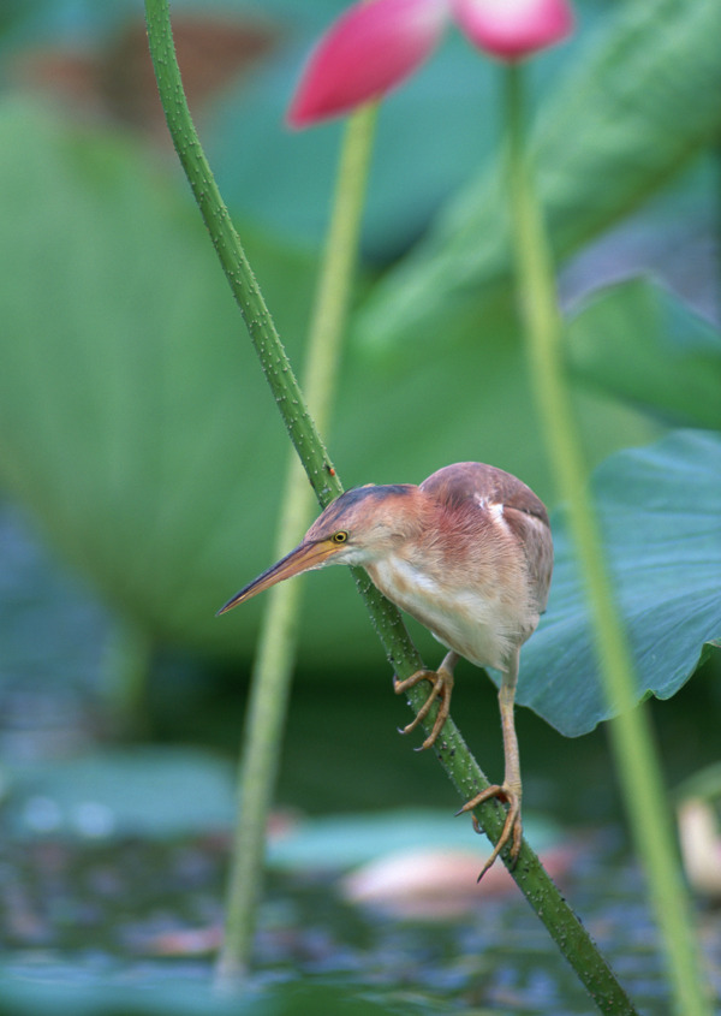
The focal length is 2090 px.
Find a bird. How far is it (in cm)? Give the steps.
Position in the image: (445, 584)
Edge pixels: (398, 483), (517, 859)
Apparent size = √((517 − 398)² + (859 − 483)²) = 394 px
Actual size ≈ 17.0 cm
Distance = focal length × actual size ÷ apparent size = 2090 × 17.0 ÷ 394 = 90.2 cm
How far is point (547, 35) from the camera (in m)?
0.87
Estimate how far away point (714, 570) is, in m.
1.16
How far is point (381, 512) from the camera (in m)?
0.87
